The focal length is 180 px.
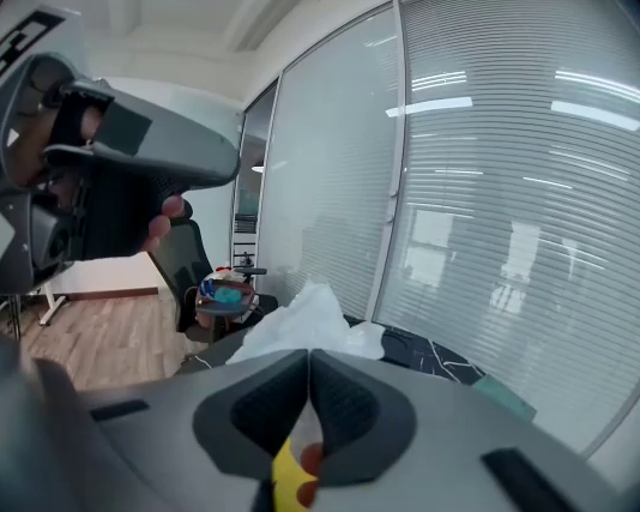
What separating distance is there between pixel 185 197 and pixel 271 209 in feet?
3.966

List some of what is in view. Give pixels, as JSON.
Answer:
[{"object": "white crumple", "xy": [305, 320]}]

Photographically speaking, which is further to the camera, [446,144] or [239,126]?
[239,126]

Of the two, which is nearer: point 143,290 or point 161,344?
point 161,344

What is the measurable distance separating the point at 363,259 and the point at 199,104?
2.371m

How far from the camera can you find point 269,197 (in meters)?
1.279

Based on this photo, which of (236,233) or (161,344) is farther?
(236,233)

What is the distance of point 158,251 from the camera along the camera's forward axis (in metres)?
0.702

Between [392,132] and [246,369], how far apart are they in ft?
2.704

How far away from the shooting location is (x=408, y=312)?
61.0 centimetres

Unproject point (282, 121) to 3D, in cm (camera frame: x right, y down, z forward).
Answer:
(-26.5, -99.7, 113.9)

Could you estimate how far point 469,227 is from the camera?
0.461 metres

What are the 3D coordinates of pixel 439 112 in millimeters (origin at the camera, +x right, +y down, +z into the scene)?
(425, -499, 472)

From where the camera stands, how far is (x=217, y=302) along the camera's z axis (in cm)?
75.0

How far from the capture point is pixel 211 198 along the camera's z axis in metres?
1.833

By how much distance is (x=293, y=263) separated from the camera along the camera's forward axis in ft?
3.585

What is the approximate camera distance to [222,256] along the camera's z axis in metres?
2.094

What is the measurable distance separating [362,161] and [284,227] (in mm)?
631
